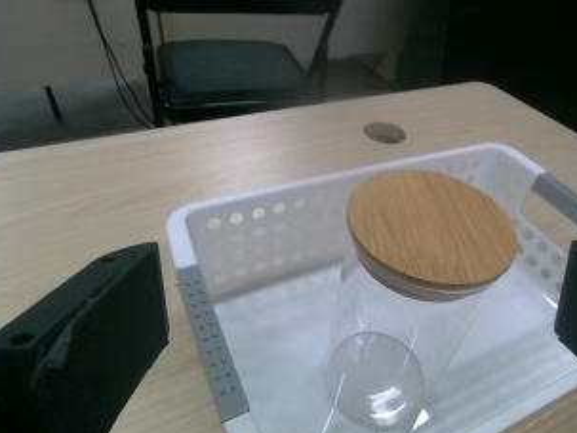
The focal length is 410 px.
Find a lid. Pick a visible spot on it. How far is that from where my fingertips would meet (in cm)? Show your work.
Where the fingertips would meet: at (357, 252), depth ~ 11.2 cm
Lid: at (433, 233), depth ~ 15.8 cm
Ahead = object depth - fingertip depth = 15.8 - 11.2 = 4.6 cm
Right of the fingertips ~ 3.3 cm
Down from the fingertips ~ -0.5 cm
Total distance = sqrt(ahead**2 + right**2 + down**2) = sqrt(4.6**2 + 3.3**2 + (-0.5)**2) = 5.7 cm
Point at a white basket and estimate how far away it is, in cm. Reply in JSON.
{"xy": [256, 241], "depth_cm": 27.0}
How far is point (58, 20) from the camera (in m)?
1.237
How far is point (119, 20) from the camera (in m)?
1.292
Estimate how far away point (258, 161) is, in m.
0.409
